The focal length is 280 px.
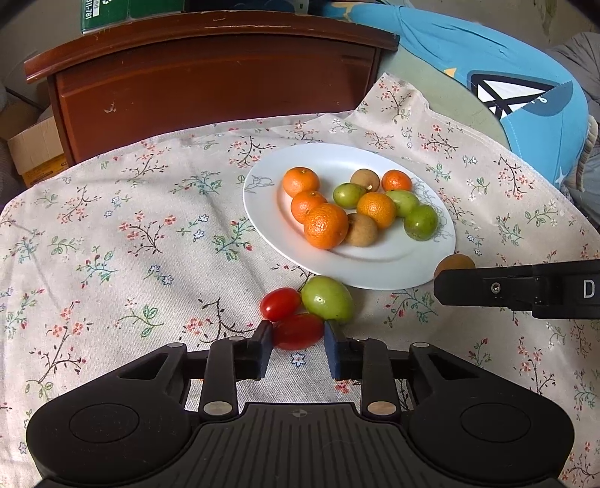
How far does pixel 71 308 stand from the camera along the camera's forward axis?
0.152m

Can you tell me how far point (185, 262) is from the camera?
7.62 inches

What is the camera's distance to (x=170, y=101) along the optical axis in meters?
0.263

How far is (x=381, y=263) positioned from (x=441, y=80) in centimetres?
28.2

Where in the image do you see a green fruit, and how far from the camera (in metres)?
[327,299], 0.166 metres

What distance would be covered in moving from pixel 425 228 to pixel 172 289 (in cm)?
20.5

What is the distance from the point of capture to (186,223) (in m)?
0.218

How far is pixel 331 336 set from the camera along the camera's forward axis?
12.4 cm

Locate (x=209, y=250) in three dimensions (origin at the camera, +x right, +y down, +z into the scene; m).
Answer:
(-0.068, -0.006, 0.202)

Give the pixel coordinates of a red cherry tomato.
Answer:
(297, 330)

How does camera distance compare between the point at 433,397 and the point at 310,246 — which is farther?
the point at 310,246

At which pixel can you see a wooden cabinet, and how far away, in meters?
(210, 82), 0.270 meters

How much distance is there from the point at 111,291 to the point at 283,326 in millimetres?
130

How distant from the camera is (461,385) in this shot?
0.063 metres

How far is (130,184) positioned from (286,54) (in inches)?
9.51

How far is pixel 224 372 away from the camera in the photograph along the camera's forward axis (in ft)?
0.251

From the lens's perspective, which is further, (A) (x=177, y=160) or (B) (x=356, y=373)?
(A) (x=177, y=160)

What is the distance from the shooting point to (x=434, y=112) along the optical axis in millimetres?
285

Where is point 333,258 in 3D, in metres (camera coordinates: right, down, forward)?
(0.023, 0.000, 0.202)

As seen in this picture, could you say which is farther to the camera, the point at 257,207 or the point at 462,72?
the point at 462,72
